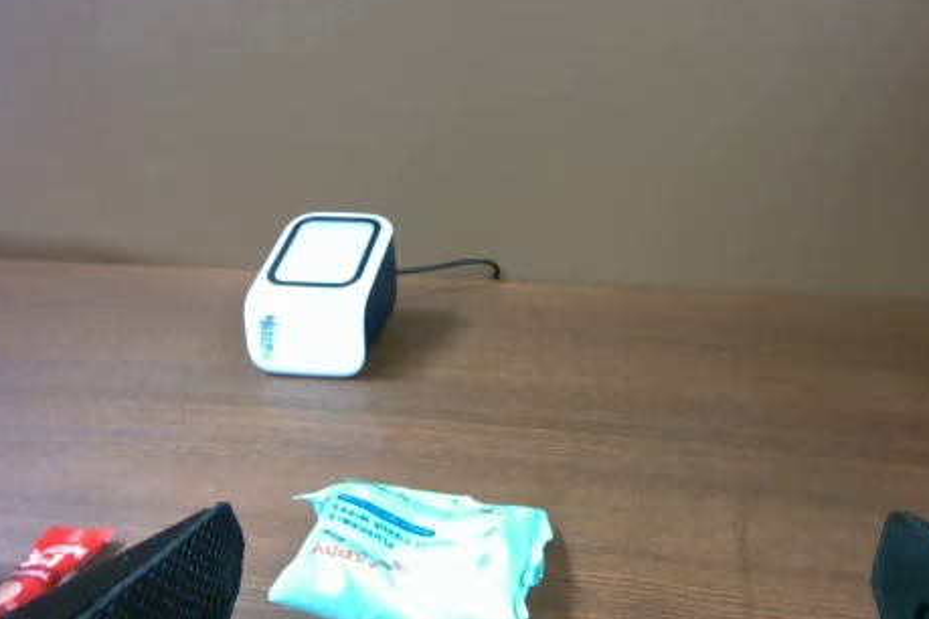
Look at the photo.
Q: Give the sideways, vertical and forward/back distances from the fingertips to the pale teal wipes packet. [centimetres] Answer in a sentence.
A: Shift 6.3 cm left, 15.2 cm down and 14.3 cm forward.
